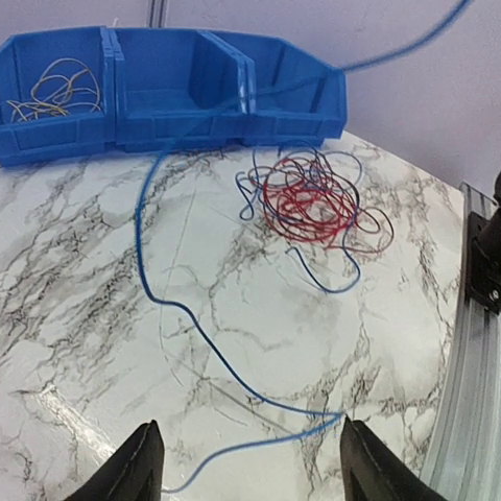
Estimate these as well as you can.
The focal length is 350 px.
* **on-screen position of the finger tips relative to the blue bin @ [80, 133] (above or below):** Below
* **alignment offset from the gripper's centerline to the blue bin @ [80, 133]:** Left 17.8 centimeters and up 7.0 centimeters
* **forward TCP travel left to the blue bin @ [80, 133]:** 28.7 centimeters
